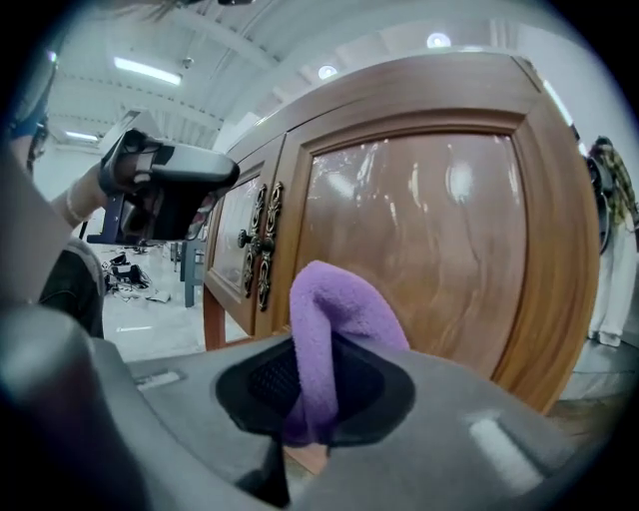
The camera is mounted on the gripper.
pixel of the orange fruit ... Not in frame.
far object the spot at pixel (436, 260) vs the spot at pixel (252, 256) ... The spot at pixel (252, 256).
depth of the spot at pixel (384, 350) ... 6.8 cm.
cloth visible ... 1.
